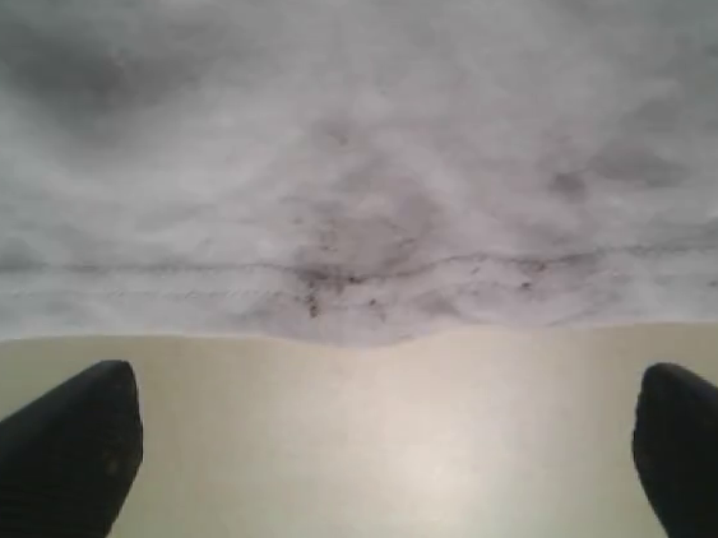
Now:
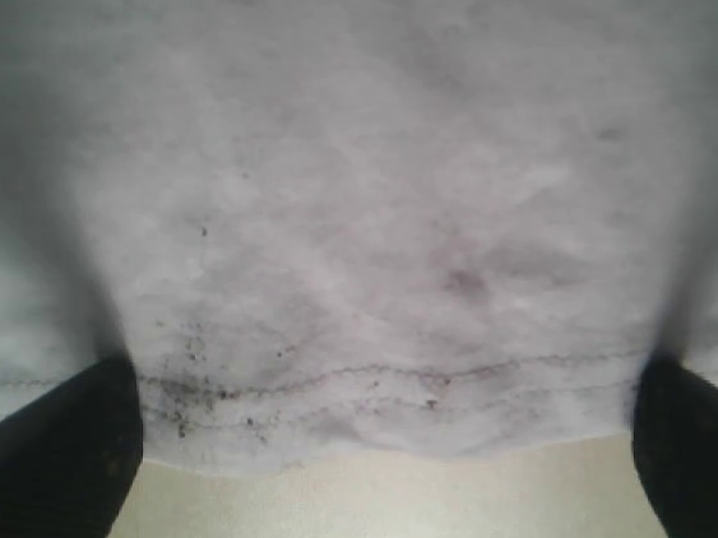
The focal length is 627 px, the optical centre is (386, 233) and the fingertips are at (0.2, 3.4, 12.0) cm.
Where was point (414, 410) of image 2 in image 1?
[509, 291]
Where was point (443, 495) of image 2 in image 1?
[526, 359]
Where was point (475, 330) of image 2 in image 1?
[570, 224]
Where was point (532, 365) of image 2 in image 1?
[617, 254]
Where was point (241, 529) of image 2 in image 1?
[351, 387]
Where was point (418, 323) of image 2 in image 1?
[522, 218]
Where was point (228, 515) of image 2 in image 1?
[346, 377]
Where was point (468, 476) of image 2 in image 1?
[550, 344]
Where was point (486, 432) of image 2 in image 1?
[571, 309]
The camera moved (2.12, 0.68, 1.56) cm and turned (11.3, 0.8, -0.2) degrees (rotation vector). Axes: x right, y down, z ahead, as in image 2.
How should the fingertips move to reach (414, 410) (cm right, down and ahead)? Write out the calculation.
In image 1: (509, 291)
Lens distortion: small
Without the rotation = (509, 291) rotated by (-11.3, -0.8, 0.2) degrees = (504, 420)
Disparity in x = 504 − 414 = 90 px
Pixels from centre = 504 − 386 = 118 px
Depth = (focal length × move right − pixels from centre × move ahead) ÷ disparity = (627 × 2.12 − 118 × 1.56) ÷ 90 = (1329.24 − 184.08) ÷ 90 = 1145.16 ÷ 90 = 12.7 cm
Right of the camera = (x − centre x) × depth ÷ focal length = (414 − 386) × 12.7 ÷ 627 = 0.6 cm
Down from the camera = (y − centre y) × depth ÷ focal length = (410 − 233) × 12.7 ÷ 627 = 3.6 cm
Offset = (right, down, depth) − fingertips = (0.6, 3.6, 12.7) − (0.2, 3.4, 12.0) = (0.4, 0.2, 0.7) cm
Would the fingertips close on that exact spot? maybe
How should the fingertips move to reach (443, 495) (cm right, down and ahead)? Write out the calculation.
In image 1: (526, 359)
Lens distortion: small
Without the rotation = (526, 359) rotated by (-11.3, -0.8, 0.2) degrees = (525, 495)
Disparity in x = 525 − 443 = 82 px
Pixels from centre = 525 − 386 = 139 px
Depth = (focal length × move right − pixels from centre × move ahead) ÷ disparity = (627 × 2.12 − 139 × 1.56) ÷ 82 = (1329.24 − 216.84) ÷ 82 = 1112.4 ÷ 82 = 13.6 cm
Right of the camera = (x − centre x) × depth ÷ focal length = (443 − 386) × 13.6 ÷ 627 = 1.2 cm
Down from the camera = (y − centre y) × depth ÷ focal length = (495 − 233) × 13.6 ÷ 627 = 5.7 cm
Offset = (right, down, depth) − fingertips = (1.2, 5.7, 13.6) − (0.2, 3.4, 12.0) = (1.0, 2.3, 1.6) cm
Would the fingertips close on that exact spot? no
